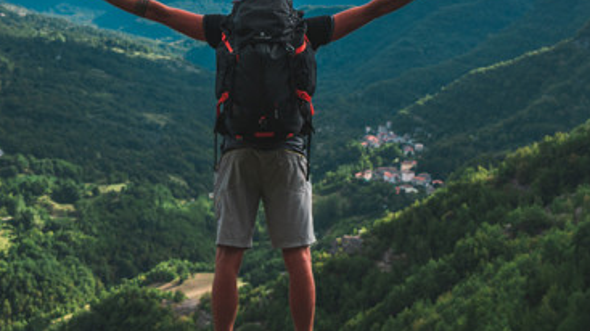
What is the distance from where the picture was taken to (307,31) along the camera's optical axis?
18.1 feet

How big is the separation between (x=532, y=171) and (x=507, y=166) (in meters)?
3.75

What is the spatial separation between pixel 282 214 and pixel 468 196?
51589mm

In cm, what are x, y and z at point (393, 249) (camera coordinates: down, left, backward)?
(740, -889, -5591)

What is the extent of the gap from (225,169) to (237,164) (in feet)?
0.49

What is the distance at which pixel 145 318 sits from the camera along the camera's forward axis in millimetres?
64640

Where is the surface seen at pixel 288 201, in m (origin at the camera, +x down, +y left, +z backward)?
(0.30, 0.06, -5.38)

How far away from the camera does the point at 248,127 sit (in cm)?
519

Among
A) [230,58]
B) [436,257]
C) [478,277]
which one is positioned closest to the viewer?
[230,58]

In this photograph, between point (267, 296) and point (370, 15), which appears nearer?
point (370, 15)

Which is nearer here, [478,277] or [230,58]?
[230,58]

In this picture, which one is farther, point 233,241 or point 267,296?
point 267,296

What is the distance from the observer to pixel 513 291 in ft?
108

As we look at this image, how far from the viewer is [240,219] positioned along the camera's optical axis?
5.45 m

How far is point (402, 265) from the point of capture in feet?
172

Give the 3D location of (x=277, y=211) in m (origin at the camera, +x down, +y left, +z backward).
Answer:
(0.38, 0.16, -5.38)

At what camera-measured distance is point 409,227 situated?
56.8 metres

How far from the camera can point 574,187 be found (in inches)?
1940

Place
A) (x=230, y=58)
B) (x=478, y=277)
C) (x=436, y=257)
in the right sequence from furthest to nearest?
(x=436, y=257), (x=478, y=277), (x=230, y=58)

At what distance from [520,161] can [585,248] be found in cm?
2828

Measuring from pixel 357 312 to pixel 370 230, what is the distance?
1386cm

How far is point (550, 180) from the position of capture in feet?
169

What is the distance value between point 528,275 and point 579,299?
7117 mm
